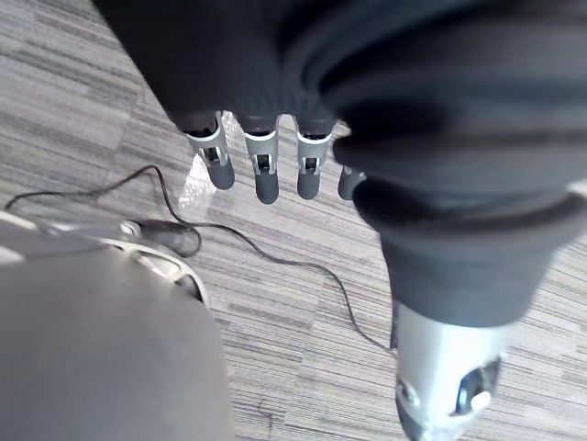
(1) Depth to the point at [253, 245], please. (in cm) Round it. Tell me briefly.
Solution: 57 cm from the camera.
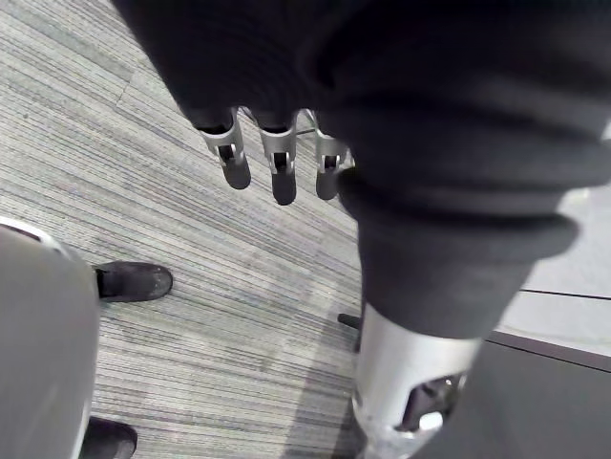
(2) Depth to the point at [573, 233], please. (in cm) Round it. Tell me briefly.
Solution: 6 cm from the camera.
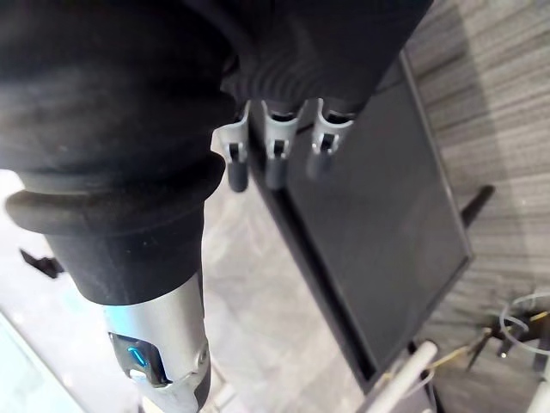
(3) Depth to the point at [541, 324], please. (in cm) Round it. Tell me briefly.
Solution: 66 cm from the camera.
